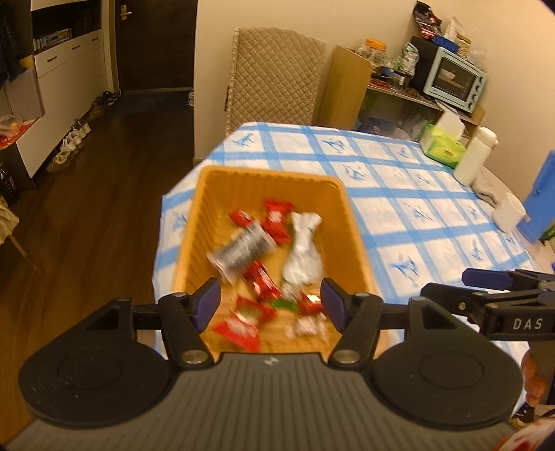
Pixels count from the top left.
| the orange plastic basket at (350, 222) to the white bottle at (473, 156) dist | 551 mm |
| pixel (260, 81) observed depth | 1073 mm |
| estimated depth of the green tissue box at (442, 147) | 640 mm |
